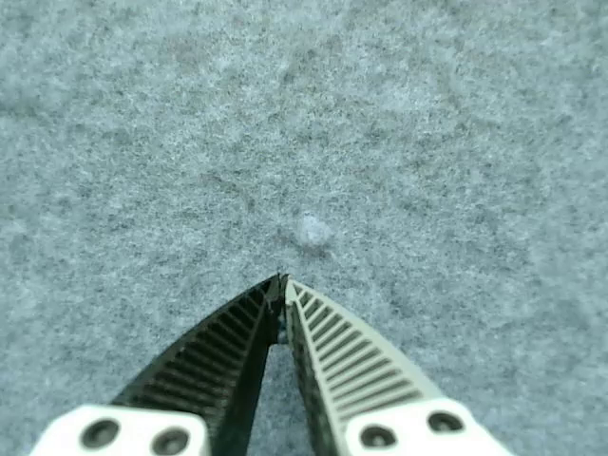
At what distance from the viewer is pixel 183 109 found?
0.14m

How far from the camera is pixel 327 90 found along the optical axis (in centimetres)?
13.8

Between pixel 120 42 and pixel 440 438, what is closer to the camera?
pixel 440 438

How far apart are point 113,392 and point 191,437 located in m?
0.08

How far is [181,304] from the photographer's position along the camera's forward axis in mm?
137

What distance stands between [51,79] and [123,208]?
50 mm

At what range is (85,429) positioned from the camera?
6.9 centimetres

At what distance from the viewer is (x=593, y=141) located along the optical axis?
0.436ft

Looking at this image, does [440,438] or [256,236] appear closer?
[440,438]

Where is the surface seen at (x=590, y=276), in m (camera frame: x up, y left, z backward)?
(-0.015, -0.087, -0.131)

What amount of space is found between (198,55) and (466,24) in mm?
87

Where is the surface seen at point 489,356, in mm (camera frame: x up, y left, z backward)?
(-39, -57, -131)

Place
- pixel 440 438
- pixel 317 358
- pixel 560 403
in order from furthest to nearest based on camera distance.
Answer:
pixel 560 403 > pixel 317 358 > pixel 440 438

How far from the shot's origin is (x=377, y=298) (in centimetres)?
13.4

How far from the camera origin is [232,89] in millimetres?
139

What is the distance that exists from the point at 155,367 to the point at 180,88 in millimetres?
91

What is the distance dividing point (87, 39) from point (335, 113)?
86 mm

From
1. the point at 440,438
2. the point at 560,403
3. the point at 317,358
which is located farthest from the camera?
the point at 560,403

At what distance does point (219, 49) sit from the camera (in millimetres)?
140

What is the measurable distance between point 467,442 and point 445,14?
0.408 feet

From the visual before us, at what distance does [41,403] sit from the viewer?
137mm

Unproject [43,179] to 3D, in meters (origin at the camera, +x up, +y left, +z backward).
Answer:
(0.016, 0.085, -0.141)

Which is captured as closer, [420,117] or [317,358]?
[317,358]
